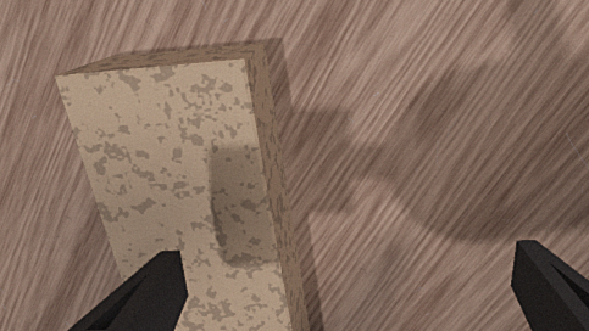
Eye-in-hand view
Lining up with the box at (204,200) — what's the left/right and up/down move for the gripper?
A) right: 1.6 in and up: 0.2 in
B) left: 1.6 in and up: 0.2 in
B) left: 1.6 in and up: 0.2 in
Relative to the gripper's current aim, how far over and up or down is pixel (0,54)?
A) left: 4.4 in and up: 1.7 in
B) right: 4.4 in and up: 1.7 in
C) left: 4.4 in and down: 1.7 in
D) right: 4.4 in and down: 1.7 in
A) left: 4.4 in and up: 1.7 in
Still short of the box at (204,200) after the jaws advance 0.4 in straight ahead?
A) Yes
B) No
A) Yes
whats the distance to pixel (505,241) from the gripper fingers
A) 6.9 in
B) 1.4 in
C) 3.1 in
C) 3.1 in
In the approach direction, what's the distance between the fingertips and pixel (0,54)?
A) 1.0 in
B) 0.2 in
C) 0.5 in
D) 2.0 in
D) 2.0 in
